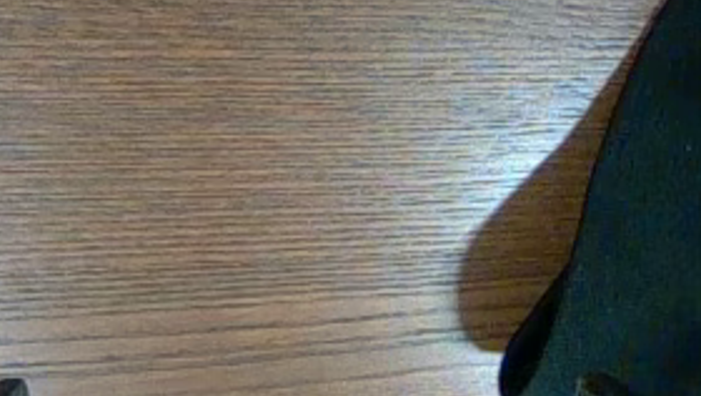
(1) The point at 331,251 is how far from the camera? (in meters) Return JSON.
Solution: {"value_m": 0.194}
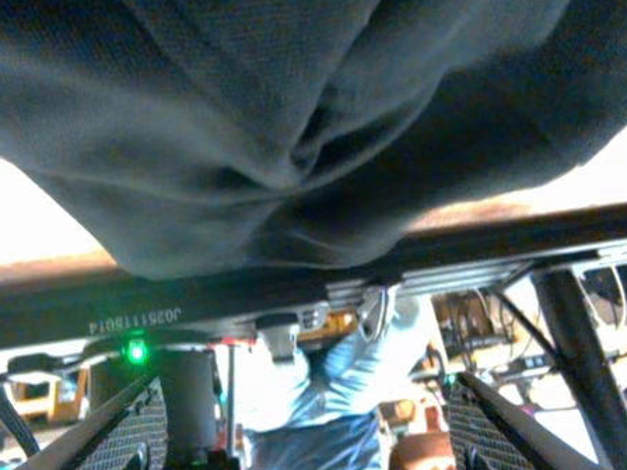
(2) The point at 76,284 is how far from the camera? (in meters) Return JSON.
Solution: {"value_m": 0.224}
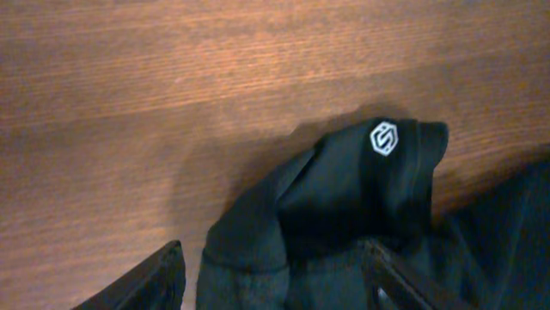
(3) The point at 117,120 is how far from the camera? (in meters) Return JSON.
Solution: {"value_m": 0.165}
